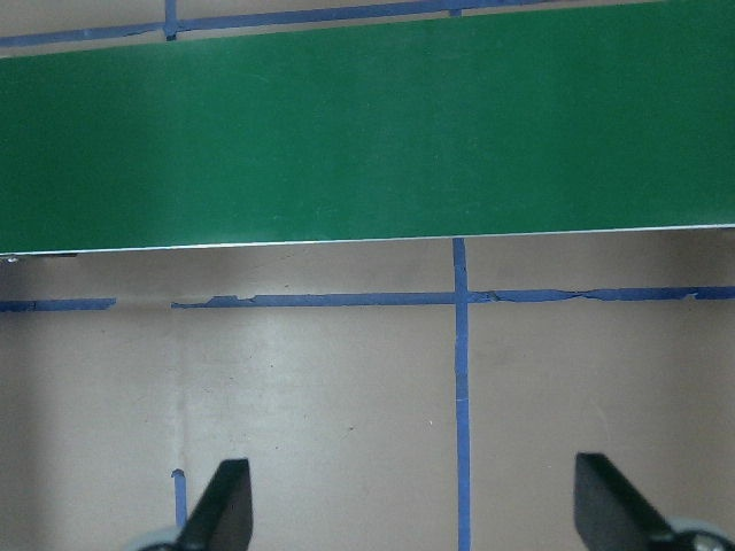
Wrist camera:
depth reading for the spot at (x=303, y=92) = 0.38 meters
measured depth of the spot at (x=114, y=115) = 0.39 meters
the spot at (x=80, y=511) depth value = 0.48 meters
camera range to the spot at (x=122, y=286) = 0.47 meters
the spot at (x=531, y=326) distance from lens = 0.43 meters
the spot at (x=449, y=292) depth from viewpoint = 0.44 meters
